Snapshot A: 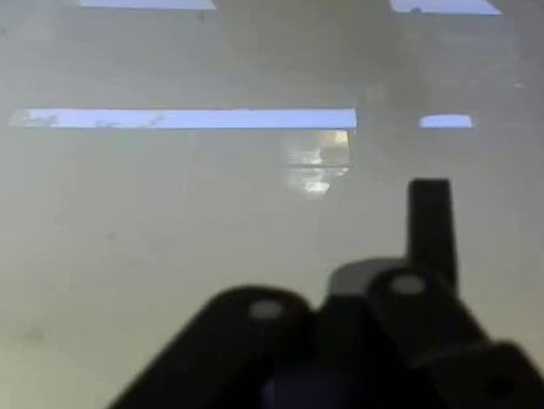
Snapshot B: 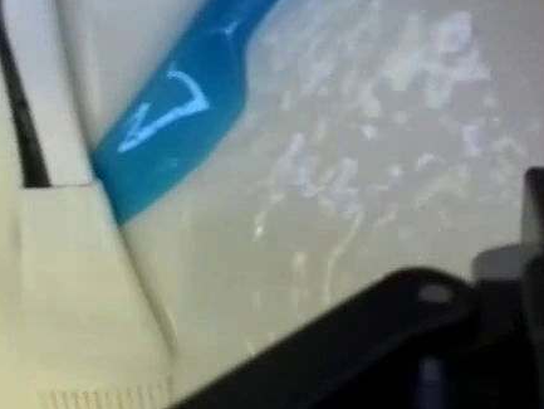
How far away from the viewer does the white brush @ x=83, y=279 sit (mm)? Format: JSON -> {"result_mm": 245}
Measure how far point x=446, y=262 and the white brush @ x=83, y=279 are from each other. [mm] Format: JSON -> {"result_mm": 93}
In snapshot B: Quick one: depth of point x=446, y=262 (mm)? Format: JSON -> {"result_mm": 241}
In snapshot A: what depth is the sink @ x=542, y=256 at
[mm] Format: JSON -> {"result_mm": 194}
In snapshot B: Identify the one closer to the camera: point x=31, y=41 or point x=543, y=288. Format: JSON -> {"result": "point x=543, y=288"}
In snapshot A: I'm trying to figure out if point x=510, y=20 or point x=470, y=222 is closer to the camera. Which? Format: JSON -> {"result": "point x=510, y=20"}
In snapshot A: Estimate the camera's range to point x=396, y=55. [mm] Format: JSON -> {"result_mm": 168}
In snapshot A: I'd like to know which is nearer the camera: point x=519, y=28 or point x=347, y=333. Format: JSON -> {"result": "point x=347, y=333"}
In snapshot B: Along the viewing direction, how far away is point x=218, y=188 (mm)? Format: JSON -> {"result_mm": 237}
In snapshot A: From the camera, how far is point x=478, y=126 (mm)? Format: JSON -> {"result_mm": 176}
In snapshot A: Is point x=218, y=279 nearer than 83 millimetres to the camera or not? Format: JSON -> {"result": false}
